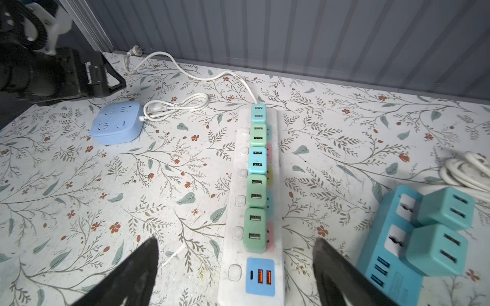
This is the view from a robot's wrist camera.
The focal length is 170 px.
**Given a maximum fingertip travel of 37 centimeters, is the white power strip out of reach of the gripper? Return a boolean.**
False

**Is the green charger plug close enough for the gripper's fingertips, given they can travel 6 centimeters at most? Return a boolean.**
False

